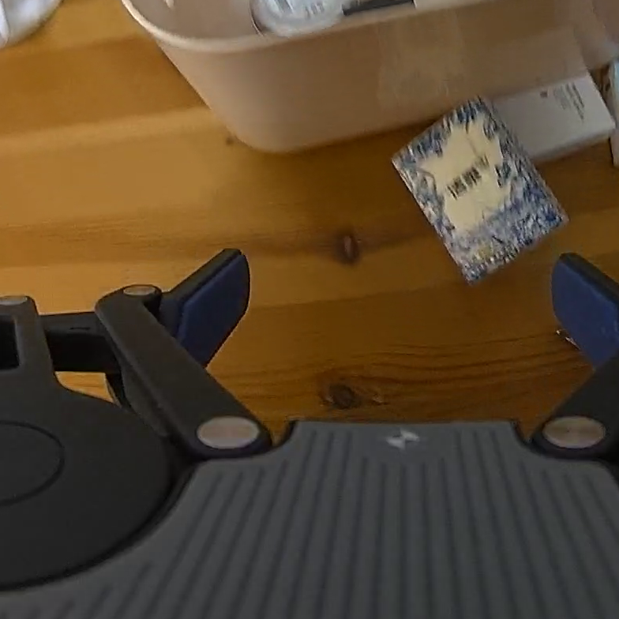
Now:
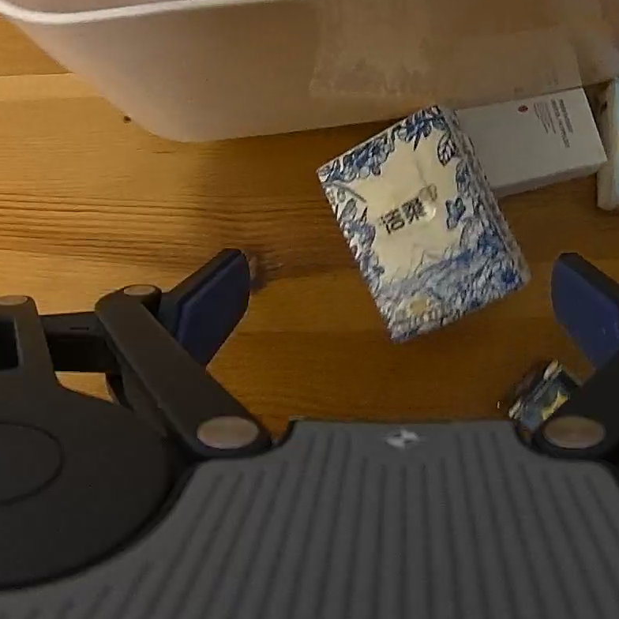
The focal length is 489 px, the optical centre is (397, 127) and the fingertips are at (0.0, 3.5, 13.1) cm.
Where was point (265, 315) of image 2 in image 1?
[363, 280]
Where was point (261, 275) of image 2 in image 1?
[355, 249]
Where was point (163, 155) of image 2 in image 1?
[263, 165]
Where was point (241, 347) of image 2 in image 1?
[345, 310]
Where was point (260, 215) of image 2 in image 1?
[349, 201]
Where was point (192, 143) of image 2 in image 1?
[289, 151]
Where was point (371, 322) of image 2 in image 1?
[448, 274]
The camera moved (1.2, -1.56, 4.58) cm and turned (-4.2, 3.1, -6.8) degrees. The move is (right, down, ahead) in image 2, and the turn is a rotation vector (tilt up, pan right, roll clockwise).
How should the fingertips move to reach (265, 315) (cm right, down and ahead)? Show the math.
Same point in image 1: (363, 280)
Lens distortion: too large to triangulate
Depth ≈ 14.5 cm
Right of the camera ≈ -4.3 cm
Down from the camera ≈ 6.1 cm
From the fingertips = (right, down, depth) − fingertips = (-4.3, 6.1, 14.5) − (0.0, 3.5, 13.1) = (-4.3, 2.6, 1.4) cm
If I closed now, would that point be between the fingertips? no
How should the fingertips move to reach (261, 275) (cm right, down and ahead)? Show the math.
Same point in image 1: (355, 249)
Lens distortion: too large to triangulate
Depth ≈ 14.8 cm
Right of the camera ≈ -4.4 cm
Down from the camera ≈ 4.8 cm
From the fingertips = (right, down, depth) − fingertips = (-4.4, 4.8, 14.8) − (0.0, 3.5, 13.1) = (-4.4, 1.3, 1.7) cm
If I closed now, would that point be between the fingertips? maybe
